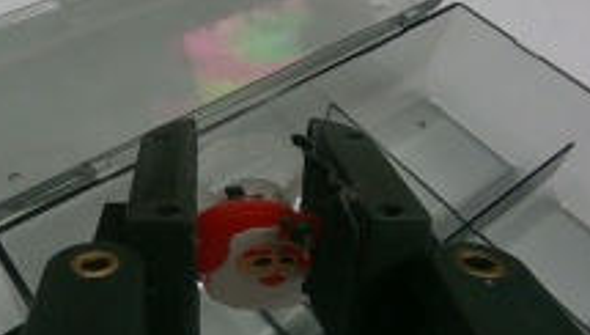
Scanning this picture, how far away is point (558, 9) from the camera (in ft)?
1.062

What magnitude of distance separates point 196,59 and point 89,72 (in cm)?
4.5

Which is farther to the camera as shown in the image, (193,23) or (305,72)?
(193,23)

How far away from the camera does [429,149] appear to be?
0.241 m

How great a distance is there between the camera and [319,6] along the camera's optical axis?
0.284 metres

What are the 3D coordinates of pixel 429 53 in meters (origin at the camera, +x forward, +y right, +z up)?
(0.244, 0.051, 0.045)

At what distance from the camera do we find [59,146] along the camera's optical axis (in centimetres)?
20.1

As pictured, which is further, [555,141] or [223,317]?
[555,141]

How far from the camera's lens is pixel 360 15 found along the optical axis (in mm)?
285

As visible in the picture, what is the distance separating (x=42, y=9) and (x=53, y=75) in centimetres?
4.3

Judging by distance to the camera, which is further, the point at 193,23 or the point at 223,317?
the point at 193,23

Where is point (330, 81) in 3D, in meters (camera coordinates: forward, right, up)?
(0.204, 0.011, 0.029)

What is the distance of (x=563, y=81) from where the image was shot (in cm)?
21.3

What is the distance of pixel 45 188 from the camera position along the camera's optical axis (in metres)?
0.144

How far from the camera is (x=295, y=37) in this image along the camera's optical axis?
0.266 metres

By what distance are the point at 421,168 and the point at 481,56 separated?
1.83 inches

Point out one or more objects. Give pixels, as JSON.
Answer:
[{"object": "small round Santa-face charm", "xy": [253, 256]}]
